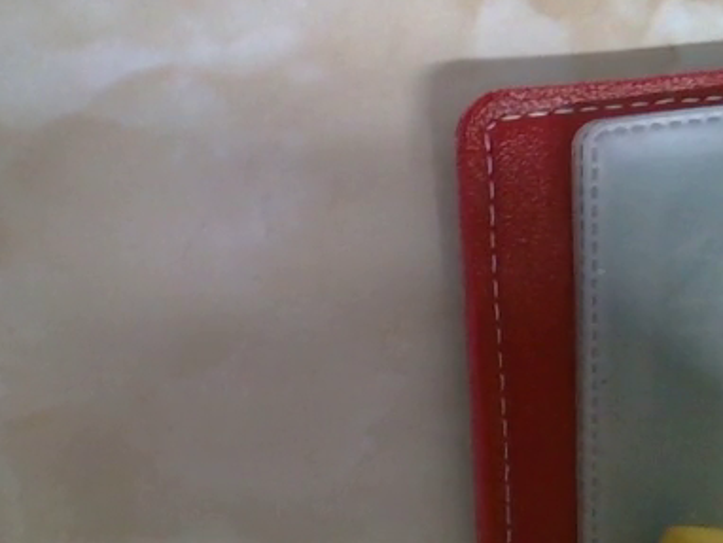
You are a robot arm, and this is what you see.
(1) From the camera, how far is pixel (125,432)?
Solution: 9.5 centimetres
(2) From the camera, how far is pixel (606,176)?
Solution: 9.0 centimetres
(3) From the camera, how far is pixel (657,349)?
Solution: 9.4 centimetres
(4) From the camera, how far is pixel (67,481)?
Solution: 9.5 centimetres
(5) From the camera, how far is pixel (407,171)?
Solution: 9.5 centimetres
